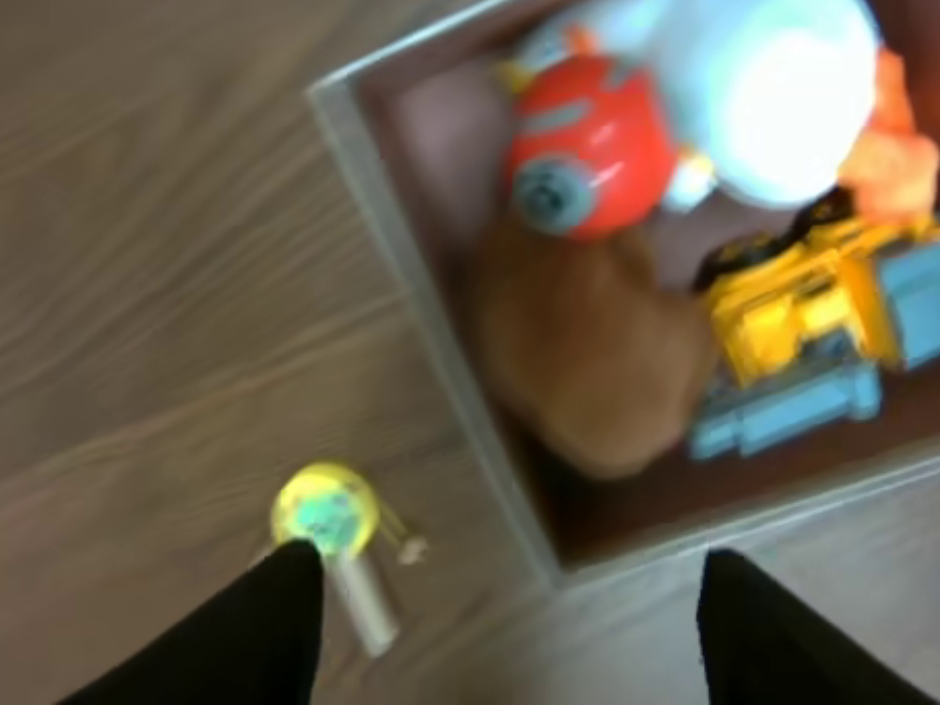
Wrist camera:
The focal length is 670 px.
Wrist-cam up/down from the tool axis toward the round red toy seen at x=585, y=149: Up
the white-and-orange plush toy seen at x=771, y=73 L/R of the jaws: Right
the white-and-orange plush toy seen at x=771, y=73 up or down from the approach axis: Up
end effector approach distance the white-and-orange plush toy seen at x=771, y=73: 0.147 m
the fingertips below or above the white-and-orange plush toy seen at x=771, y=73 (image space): Below
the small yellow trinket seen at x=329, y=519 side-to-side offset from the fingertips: Left: 0.094 m
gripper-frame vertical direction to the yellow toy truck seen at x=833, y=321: Down
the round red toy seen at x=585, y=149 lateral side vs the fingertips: Right
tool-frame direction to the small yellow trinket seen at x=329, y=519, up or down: Down
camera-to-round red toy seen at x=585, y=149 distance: 0.201 m
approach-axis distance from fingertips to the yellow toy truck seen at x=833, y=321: 0.142 m
